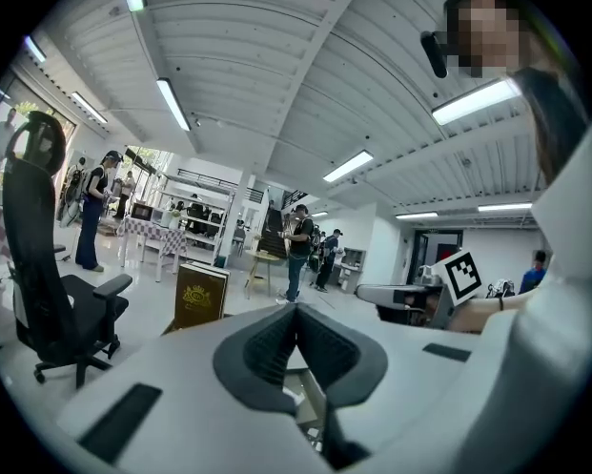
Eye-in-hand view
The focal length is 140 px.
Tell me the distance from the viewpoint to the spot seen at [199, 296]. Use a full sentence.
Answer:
The spot seen at [199, 296] appears at a camera distance of 0.38 m.
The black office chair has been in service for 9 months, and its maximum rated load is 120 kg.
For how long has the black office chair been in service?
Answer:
9 months.
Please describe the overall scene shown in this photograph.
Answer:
The photograph shows a bright, spacious indoor room with a white ribbed ceiling and long fluorescent lights, seen through a wide-angle lens. Dark gripper jaws occupy the foreground, while several people stand among furniture and shelving in the background. A person is also partly visible close to the camera at the upper right.
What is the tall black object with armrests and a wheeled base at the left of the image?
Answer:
It is an office chair.
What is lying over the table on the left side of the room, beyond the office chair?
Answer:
A checkered tablecloth.
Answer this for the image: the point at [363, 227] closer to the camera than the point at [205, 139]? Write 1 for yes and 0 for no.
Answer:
0
